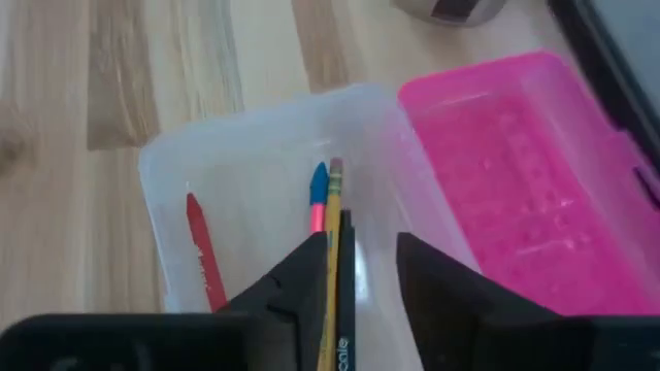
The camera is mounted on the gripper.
1. how far away is point 588,45 from the camera in this shot
I need it in inches. A rough figure will do. Answer in a sentence.
The depth at point 588,45 is 11 inches.
2. how far away is point 458,217 from the camera in this shot
I need it in inches. A rough figure will do. Answer in a sentence.
The depth at point 458,217 is 8 inches.
3. how far away is point 56,230 from the camera in this shot
I need it in inches. A rough figure will do. Answer in a sentence.
The depth at point 56,230 is 7 inches.
4. how far away is point 245,231 from the camera in this shot
I need it in inches. A rough figure will do. Answer in a sentence.
The depth at point 245,231 is 7 inches.
5. how far away is point 275,75 from the camera in this shot
I need it in inches. A rough figure will do. Answer in a sentence.
The depth at point 275,75 is 9 inches.
6. how far away is point 11,113 from the camera in this shot
I need it in inches. A rough figure will do. Answer in a sentence.
The depth at point 11,113 is 7 inches.
